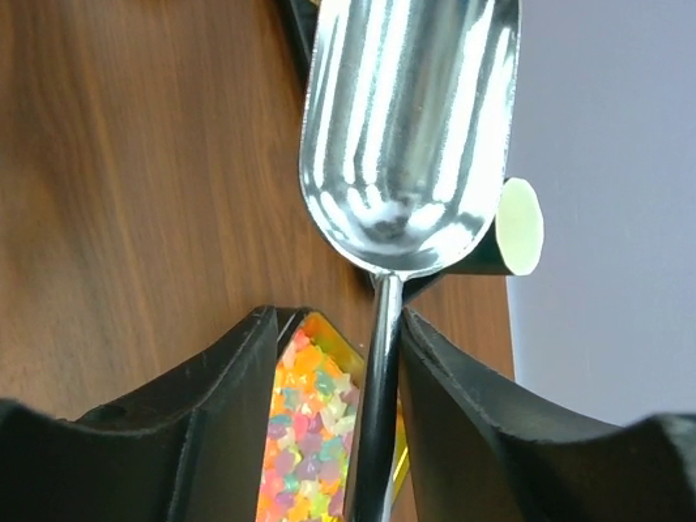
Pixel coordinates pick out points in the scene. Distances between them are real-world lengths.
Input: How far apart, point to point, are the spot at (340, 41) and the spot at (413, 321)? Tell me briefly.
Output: approx 7.2cm
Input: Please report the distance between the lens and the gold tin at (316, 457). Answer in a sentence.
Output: It's 40.3cm away.
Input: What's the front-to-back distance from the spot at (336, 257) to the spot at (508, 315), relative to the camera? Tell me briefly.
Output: Just about 21.2cm.
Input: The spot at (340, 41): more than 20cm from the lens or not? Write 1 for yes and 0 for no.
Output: 0
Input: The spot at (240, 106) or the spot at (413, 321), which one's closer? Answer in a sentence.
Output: That's the spot at (413, 321).
